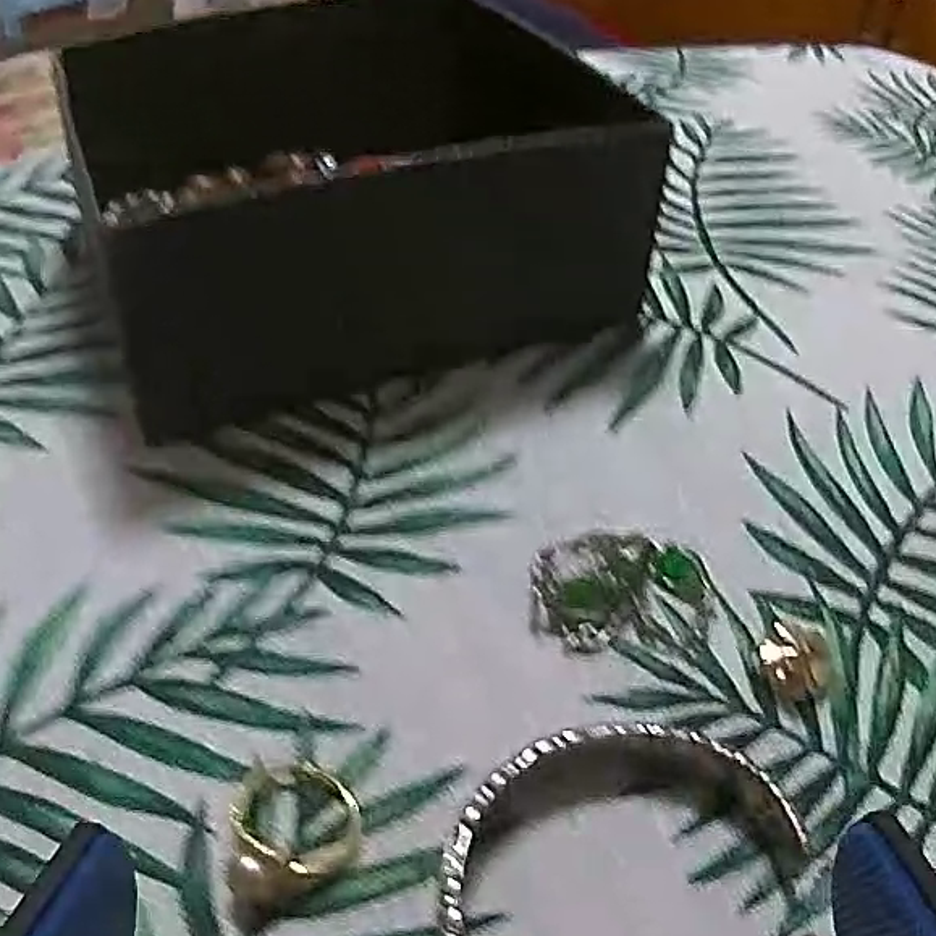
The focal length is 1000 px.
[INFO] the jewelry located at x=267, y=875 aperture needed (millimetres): 20
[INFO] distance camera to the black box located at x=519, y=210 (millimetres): 205
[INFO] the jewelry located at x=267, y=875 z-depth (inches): 5.7
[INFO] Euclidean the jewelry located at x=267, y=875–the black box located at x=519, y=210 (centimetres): 14.3
